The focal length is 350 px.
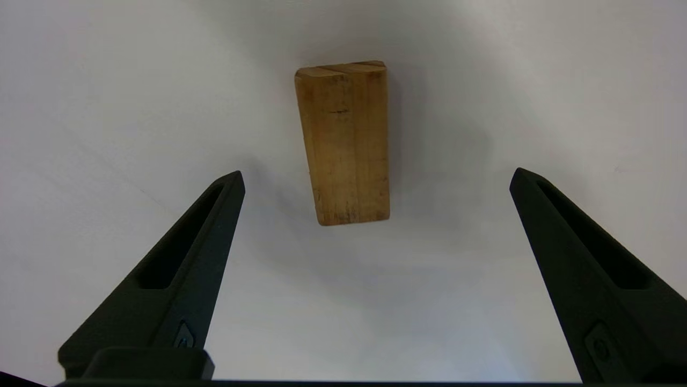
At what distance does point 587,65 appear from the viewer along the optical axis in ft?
0.401

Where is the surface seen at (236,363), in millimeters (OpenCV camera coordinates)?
(-67, 104, 214)

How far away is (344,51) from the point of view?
0.117 metres

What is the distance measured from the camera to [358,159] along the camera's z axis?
119 millimetres

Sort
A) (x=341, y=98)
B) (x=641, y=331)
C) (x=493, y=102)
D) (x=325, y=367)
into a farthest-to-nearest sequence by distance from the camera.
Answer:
(x=325, y=367), (x=493, y=102), (x=341, y=98), (x=641, y=331)

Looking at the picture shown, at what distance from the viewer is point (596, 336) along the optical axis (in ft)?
0.260

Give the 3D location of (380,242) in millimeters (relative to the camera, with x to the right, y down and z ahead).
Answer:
(17, 22, 164)

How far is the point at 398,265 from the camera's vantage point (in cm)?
17.3

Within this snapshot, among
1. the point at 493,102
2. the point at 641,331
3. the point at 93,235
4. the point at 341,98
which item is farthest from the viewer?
the point at 93,235

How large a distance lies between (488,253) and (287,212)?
0.327ft

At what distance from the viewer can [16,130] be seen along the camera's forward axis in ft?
0.422

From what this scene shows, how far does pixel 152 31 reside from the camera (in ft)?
0.367

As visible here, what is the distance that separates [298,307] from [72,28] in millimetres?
151

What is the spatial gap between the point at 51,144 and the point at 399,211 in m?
0.141

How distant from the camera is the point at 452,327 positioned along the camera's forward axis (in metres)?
0.202

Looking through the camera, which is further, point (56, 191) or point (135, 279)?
point (56, 191)

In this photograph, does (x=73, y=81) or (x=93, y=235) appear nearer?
(x=73, y=81)

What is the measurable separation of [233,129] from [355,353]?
0.155 m

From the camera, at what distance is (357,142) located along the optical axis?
0.378 feet

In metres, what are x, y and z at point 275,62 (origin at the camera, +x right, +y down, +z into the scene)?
(-0.024, -0.045, 0.118)

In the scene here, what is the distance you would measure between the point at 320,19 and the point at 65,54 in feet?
0.283

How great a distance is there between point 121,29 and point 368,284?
0.147 metres

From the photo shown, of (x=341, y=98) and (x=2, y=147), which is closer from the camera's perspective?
(x=341, y=98)
